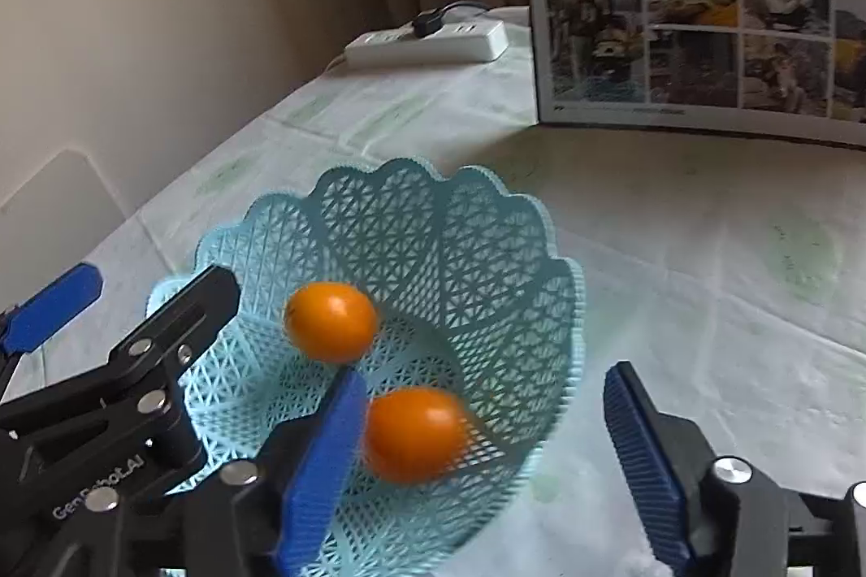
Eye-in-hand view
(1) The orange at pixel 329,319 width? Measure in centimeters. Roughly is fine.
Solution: Around 4 cm across.
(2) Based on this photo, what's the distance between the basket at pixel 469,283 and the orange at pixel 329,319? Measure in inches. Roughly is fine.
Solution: I get 3 in.
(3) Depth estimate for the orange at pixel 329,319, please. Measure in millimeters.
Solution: I'd estimate 214 mm.
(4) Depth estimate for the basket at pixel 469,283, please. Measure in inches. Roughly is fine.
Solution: I'd say 9 in.
